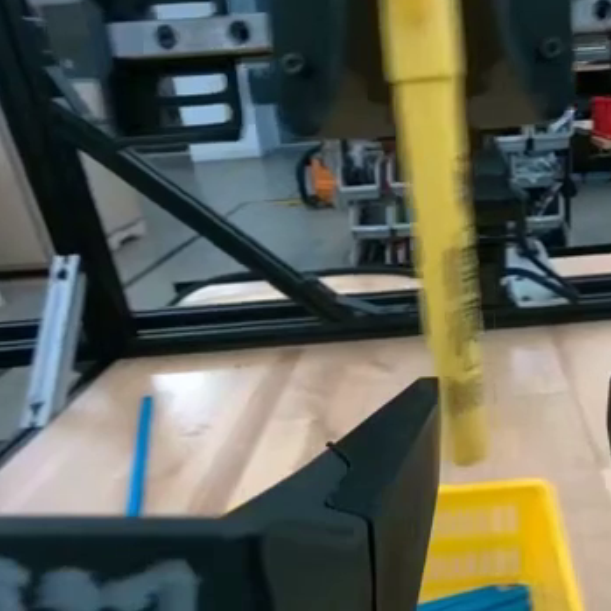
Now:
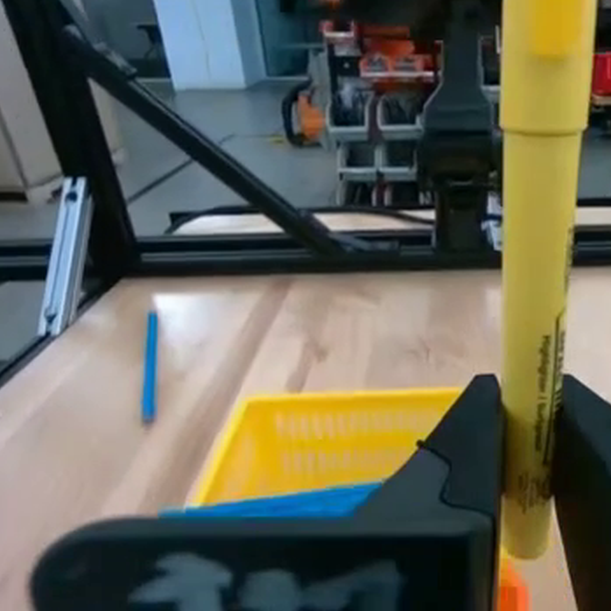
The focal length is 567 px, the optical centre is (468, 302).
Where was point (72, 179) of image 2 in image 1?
[64, 257]
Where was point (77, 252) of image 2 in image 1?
[68, 334]
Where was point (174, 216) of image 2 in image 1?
[179, 286]
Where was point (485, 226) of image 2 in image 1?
[506, 281]
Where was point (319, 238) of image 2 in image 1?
[326, 304]
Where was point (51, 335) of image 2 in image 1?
[36, 426]
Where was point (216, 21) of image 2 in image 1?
hidden
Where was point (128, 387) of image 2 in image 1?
[114, 487]
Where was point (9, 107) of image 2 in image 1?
hidden
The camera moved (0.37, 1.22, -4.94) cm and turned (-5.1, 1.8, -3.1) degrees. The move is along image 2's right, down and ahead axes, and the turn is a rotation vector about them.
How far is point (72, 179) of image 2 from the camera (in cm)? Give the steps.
In image 1: (64, 257)
Lens distortion: small
Without the rotation = (64, 257) rotated by (5.1, -1.8, 3.1) degrees = (36, 181)
Shift in x = 36 - 72 = -36 px
Pixels from centre = 36 - 468 = -432 px
Depth = (focal length * move right - pixels from centre * move ahead) / shift = (567 * 0.37 - (-432) * (-4.94)) / (-36) = (209.79 - 2134.08) / (-36) = -1924.29 / (-36) = 53.5 cm
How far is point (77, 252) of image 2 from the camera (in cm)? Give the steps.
In image 1: (68, 334)
Lens distortion: small
Without the rotation = (68, 334) rotated by (5.1, -1.8, 3.1) degrees = (41, 261)
Shift in x = 41 - 77 = -36 px
Pixels from centre = 41 - 468 = -427 px
Depth = (focal length * move right - pixels from centre * move ahead) / shift = (567 * 0.37 - (-427) * (-4.94)) / (-36) = (209.79 - 2109.38) / (-36) = -1899.59 / (-36) = 52.8 cm
